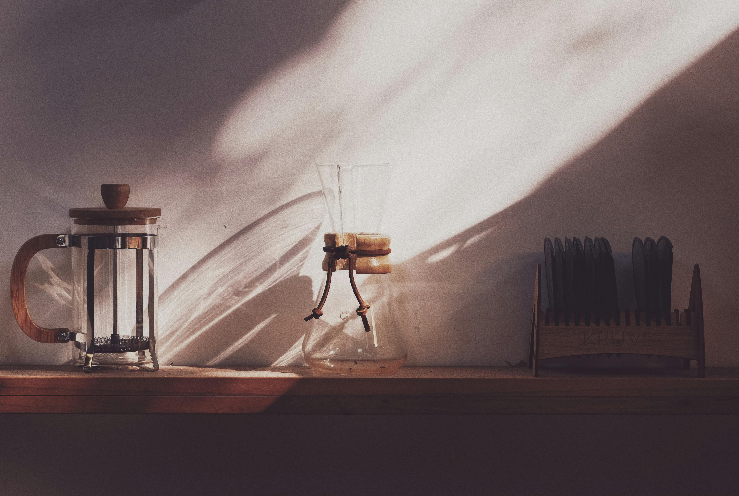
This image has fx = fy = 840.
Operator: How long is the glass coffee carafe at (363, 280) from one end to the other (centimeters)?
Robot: 22.4
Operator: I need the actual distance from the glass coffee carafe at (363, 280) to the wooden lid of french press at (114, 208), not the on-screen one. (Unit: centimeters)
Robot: 28.3
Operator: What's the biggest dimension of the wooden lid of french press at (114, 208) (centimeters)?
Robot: 9.7
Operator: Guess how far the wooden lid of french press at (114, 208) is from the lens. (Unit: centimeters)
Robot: 91.5
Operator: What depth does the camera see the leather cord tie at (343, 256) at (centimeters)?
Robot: 88.8
